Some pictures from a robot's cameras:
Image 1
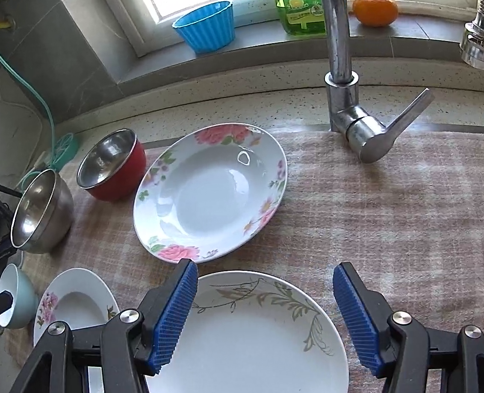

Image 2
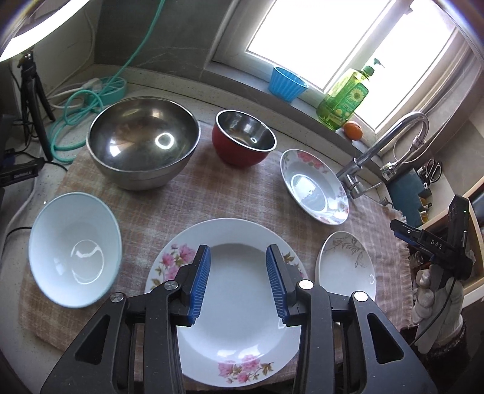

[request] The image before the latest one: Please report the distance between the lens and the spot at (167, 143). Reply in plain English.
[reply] About 43.6cm.
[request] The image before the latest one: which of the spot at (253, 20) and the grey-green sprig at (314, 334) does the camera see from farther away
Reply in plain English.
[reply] The spot at (253, 20) lies farther out.
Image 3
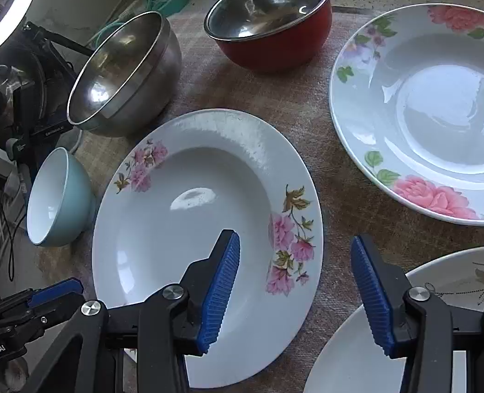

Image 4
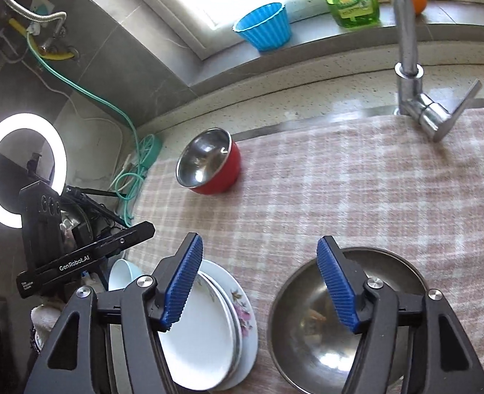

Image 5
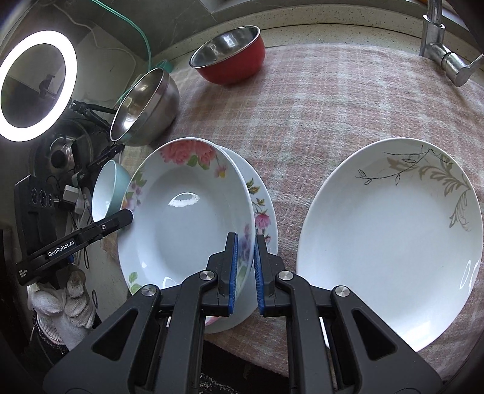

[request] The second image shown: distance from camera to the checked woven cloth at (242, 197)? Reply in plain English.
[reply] 28.5cm.
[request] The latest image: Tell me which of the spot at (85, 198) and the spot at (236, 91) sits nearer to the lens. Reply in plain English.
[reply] The spot at (236, 91) is closest.
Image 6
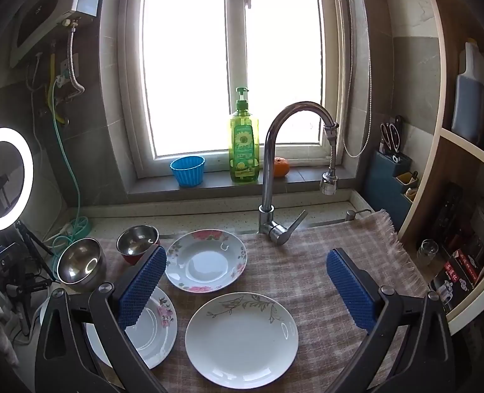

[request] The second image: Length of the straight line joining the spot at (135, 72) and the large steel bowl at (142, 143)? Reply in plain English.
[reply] The distance is about 33.6cm.
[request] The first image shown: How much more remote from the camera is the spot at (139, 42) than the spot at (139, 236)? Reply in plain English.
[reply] Just about 24.2cm.
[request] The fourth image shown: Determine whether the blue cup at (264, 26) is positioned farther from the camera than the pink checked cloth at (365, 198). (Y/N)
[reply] Y
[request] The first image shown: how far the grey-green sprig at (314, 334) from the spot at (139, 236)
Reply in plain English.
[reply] Roughly 19.5cm in a straight line.
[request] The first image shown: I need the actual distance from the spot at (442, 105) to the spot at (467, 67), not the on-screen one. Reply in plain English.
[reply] roughly 9.1cm
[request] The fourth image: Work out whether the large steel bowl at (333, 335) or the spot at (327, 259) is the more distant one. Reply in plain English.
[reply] It's the large steel bowl at (333, 335).
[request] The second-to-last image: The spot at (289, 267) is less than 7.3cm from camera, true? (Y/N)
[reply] N
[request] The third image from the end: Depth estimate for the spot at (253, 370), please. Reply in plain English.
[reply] Depth: 23.0cm.
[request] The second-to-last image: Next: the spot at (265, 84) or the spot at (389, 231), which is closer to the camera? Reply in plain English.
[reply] The spot at (389, 231) is nearer.
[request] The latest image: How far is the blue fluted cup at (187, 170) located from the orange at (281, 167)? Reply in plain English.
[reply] Approximately 28.6cm.
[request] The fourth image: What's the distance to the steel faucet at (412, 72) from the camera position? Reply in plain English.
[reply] The steel faucet at (412, 72) sits about 16.6cm away.
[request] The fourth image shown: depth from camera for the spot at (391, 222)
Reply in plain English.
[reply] Looks like 20.7cm.
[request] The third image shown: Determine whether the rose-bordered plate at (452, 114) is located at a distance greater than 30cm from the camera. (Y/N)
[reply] N
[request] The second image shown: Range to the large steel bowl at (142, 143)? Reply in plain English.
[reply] 22.1cm from the camera.
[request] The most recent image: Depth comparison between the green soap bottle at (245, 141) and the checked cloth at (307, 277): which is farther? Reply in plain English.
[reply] I'd go with the green soap bottle.
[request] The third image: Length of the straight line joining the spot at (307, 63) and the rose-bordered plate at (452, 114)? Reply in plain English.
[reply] It's about 12.9cm.
